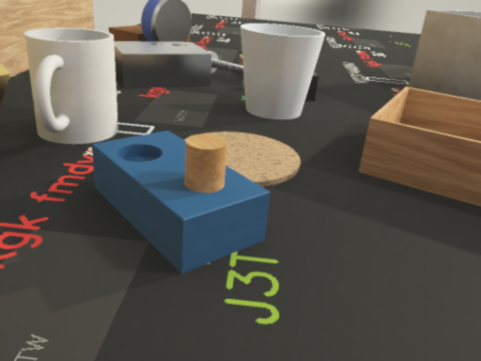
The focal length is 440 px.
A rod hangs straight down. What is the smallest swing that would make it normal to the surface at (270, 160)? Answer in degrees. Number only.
0
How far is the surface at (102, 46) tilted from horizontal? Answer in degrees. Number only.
90
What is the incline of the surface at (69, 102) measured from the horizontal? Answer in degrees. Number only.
90
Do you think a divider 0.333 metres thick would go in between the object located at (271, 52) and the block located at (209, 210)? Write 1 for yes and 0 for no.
0
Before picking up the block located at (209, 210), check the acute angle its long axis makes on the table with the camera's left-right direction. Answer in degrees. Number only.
51
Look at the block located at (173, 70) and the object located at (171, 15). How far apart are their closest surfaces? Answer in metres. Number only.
0.128
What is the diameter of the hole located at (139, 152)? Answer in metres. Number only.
0.027
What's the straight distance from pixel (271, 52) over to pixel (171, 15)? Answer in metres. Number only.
0.353
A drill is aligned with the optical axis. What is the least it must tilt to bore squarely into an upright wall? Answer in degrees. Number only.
26
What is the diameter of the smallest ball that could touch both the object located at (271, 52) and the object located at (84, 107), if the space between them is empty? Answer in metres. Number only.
0.126
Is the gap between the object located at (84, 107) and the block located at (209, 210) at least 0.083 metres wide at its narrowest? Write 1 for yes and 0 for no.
0
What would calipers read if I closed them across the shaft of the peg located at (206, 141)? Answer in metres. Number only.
0.021
